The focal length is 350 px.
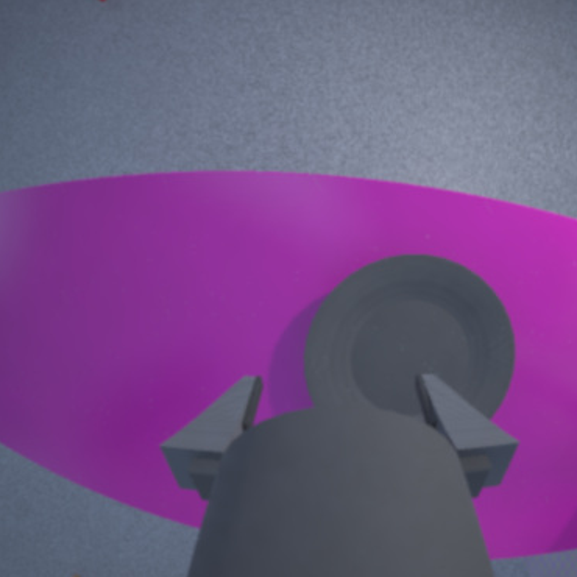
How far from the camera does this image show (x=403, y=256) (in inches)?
13.59

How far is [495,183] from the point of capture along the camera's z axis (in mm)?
1095

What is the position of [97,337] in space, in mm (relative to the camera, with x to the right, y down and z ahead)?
(-280, 65, 460)

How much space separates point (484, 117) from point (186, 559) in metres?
2.632

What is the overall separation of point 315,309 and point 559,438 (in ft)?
1.236

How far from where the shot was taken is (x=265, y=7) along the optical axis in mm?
1201

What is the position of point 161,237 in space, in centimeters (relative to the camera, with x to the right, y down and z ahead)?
(-16.1, -6.5, 42.3)

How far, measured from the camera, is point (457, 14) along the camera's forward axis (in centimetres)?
104.3

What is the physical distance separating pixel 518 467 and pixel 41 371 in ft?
2.495

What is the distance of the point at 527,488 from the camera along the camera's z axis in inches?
13.93

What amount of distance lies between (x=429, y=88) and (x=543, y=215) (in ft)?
3.471

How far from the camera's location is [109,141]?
4.570 feet

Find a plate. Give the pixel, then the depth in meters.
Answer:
(409, 337), 0.370 meters

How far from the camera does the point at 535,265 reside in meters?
0.335

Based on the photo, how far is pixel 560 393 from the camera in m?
0.337
